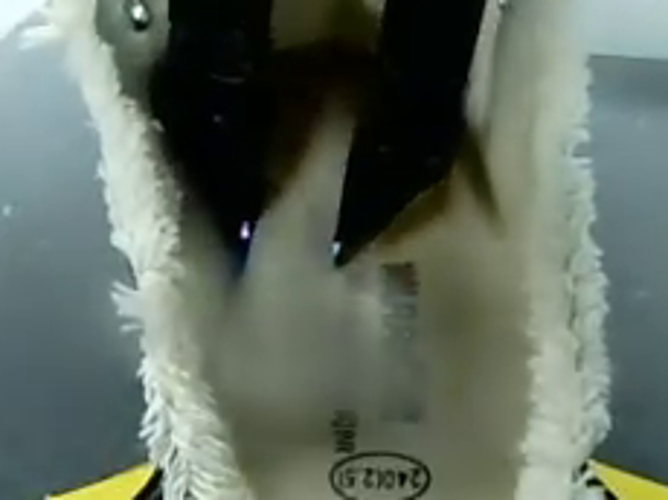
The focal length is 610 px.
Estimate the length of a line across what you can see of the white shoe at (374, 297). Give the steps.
Physical span ≈ 7.4 cm
Opposite edges: (143, 345), (598, 251)
Apparent span = sqrt((598 - 143)^2 + (345 - 251)^2) = 465 px
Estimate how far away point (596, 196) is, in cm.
22.5
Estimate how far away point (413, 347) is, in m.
0.130
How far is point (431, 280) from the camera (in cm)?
14.0
